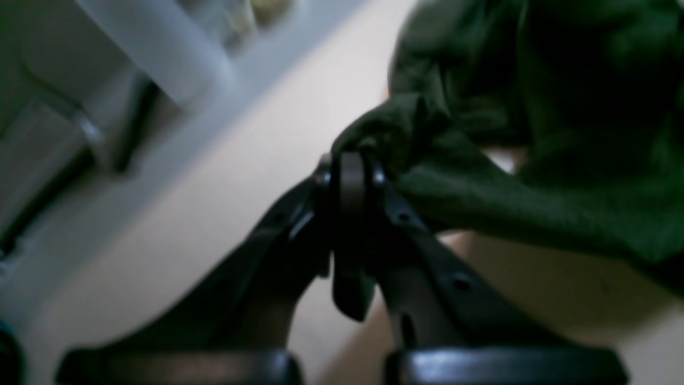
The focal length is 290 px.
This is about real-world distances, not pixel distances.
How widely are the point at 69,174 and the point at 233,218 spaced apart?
27.4 cm

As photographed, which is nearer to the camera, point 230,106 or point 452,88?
point 452,88

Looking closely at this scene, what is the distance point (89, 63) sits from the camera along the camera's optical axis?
343 millimetres

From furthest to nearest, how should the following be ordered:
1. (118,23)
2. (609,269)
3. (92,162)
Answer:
(92,162) > (118,23) > (609,269)

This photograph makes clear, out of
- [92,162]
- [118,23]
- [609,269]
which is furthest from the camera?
[92,162]

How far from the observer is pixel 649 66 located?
16.6 cm

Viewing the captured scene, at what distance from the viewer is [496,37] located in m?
0.202

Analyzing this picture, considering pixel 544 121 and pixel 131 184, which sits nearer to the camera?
pixel 544 121

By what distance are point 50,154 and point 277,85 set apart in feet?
1.010

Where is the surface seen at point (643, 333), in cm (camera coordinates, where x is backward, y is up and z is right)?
(-15.0, -7.3, 15.6)

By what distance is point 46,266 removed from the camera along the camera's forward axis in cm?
32.1

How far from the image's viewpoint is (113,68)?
359mm

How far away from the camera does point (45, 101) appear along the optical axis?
33.3 centimetres

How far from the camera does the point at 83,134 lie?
358 mm

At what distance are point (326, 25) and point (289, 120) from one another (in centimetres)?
11.3

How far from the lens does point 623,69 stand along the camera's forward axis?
0.172 meters

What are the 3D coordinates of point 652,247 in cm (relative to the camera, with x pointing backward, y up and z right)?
(-14.0, -2.6, 15.0)

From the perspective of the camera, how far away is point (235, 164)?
0.279 m

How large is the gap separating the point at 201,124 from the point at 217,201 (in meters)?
0.100

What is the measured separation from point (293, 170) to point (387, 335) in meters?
0.150

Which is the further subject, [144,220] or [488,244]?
[144,220]

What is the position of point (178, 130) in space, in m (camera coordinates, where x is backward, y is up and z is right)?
(-0.322, 0.072, -0.189)

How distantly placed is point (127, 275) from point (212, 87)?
21.4cm
